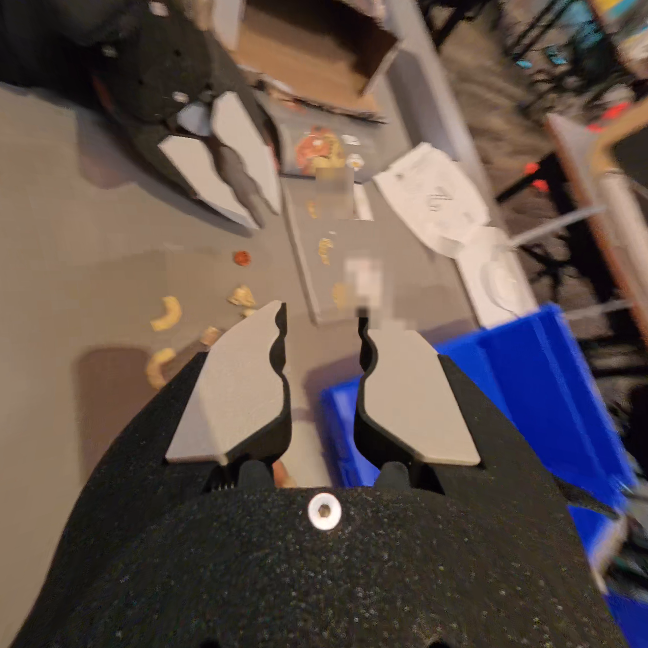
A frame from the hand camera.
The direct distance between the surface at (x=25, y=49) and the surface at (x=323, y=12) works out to 45 centimeters.
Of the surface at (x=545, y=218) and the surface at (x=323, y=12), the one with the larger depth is the surface at (x=545, y=218).
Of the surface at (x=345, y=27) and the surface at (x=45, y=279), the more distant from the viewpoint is the surface at (x=345, y=27).
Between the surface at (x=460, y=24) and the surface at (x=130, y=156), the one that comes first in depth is the surface at (x=130, y=156).
